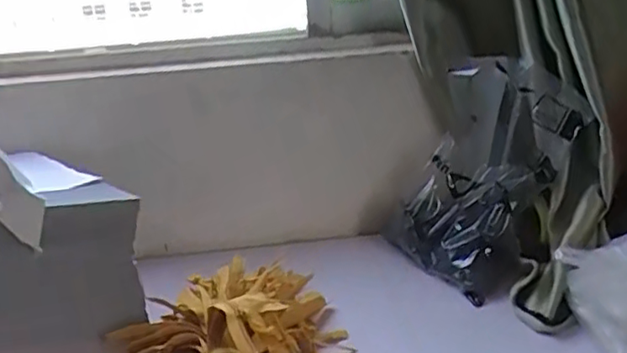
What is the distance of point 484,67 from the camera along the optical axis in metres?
0.918

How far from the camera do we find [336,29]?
1.024m

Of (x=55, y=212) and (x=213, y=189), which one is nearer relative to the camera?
(x=55, y=212)

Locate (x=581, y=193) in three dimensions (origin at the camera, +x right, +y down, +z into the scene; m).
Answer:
(0.378, 0.024, 0.862)

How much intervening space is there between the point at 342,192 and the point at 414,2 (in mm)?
654

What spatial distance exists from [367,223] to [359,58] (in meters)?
0.317

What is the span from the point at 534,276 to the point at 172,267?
594 mm

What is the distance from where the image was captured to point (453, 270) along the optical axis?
0.874 metres

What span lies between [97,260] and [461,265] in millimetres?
498

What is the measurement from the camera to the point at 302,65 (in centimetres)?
102.0

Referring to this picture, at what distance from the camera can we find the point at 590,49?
785 mm

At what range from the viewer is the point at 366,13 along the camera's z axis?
1.032 meters

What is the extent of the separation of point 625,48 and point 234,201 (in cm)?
76.4

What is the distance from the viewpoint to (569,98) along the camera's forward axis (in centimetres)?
84.0

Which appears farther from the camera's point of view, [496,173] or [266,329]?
[496,173]

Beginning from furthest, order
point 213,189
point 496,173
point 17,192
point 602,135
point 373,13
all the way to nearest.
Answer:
point 213,189, point 373,13, point 496,173, point 602,135, point 17,192

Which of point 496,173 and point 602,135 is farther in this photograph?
point 496,173

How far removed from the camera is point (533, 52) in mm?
847

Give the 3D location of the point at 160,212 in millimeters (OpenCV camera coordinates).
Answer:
(-281, 65, 1119)

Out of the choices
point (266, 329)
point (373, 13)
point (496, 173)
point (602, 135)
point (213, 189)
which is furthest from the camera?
point (213, 189)

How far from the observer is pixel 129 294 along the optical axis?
81.8cm

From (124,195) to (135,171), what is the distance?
0.871 feet

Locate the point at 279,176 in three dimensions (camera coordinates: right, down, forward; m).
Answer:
(-0.072, -0.001, 1.282)
